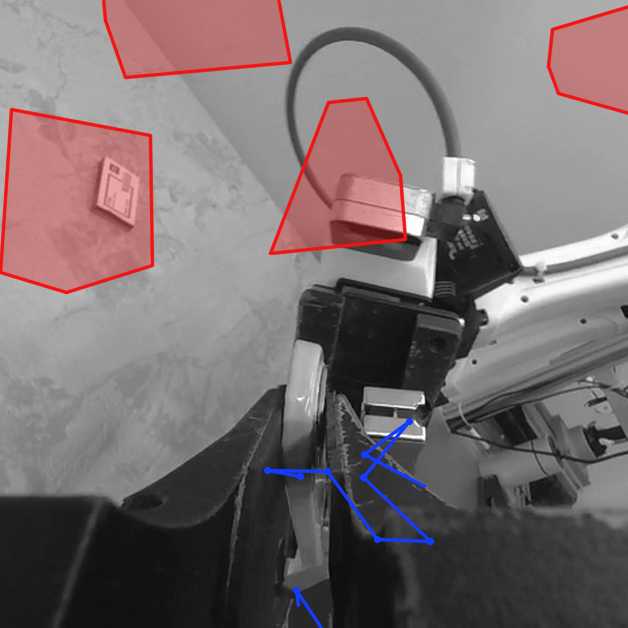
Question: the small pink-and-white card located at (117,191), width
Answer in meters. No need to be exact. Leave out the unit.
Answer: 0.04

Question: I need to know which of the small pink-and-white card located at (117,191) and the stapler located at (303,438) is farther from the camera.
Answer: small pink-and-white card

